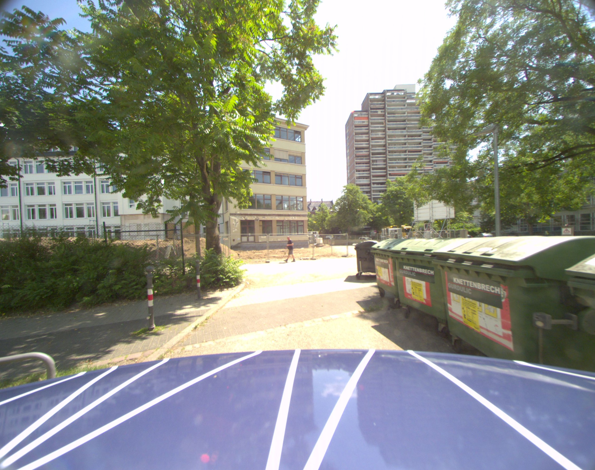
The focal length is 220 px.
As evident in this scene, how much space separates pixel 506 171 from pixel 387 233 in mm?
15693

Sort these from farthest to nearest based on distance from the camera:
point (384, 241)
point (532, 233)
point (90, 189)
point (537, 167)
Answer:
point (90, 189) → point (532, 233) → point (384, 241) → point (537, 167)

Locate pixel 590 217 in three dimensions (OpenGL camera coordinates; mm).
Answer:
(46339, 2685, -34457)

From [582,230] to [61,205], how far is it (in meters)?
87.9

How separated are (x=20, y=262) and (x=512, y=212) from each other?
5526 cm

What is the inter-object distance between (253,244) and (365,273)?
27636 mm

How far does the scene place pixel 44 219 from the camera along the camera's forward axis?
128 feet

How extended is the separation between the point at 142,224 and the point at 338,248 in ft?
102

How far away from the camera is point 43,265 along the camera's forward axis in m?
5.61

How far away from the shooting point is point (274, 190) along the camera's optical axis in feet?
118

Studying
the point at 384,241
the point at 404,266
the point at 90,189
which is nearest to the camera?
the point at 404,266

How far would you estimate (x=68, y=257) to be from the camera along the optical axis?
236 inches

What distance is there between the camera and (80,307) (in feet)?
16.5

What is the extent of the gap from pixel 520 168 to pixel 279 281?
40.2 ft

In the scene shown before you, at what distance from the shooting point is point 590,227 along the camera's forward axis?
113 ft

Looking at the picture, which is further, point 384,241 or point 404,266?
point 384,241

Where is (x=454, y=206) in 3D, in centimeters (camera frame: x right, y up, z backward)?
(963, 172, -1344)

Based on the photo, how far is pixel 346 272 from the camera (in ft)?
35.4

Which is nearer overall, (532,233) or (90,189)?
(532,233)

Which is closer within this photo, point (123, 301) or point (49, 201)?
point (123, 301)

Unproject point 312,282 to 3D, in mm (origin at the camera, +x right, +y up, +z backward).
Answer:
(588, -1857, -8561)

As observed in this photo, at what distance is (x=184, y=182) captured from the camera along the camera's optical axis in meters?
5.56

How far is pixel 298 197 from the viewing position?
1573 inches
